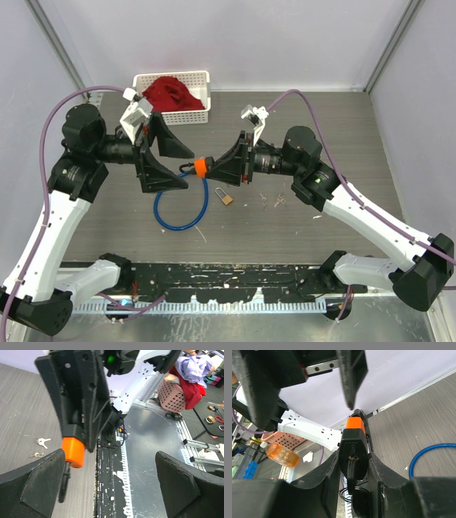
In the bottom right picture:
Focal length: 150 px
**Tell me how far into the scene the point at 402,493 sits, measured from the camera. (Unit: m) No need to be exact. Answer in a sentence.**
From where the picture was taken, the point at 402,493 is about 0.04 m away.

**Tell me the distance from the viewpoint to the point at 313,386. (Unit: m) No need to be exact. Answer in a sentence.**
In this image, the depth of the point at 313,386 is roughly 0.72 m.

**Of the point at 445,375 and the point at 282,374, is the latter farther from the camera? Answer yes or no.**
no

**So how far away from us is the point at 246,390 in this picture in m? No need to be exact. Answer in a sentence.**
The distance from the camera to the point at 246,390 comes out to 0.15 m.

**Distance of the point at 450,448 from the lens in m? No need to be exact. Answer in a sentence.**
The estimated depth of the point at 450,448 from the camera is 0.42 m.

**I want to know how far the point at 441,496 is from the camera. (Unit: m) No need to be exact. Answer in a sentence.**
The distance from the camera to the point at 441,496 is 0.03 m.

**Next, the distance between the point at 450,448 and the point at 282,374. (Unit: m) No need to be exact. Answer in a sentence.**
Taking depth into account, the point at 450,448 and the point at 282,374 are 0.46 m apart.

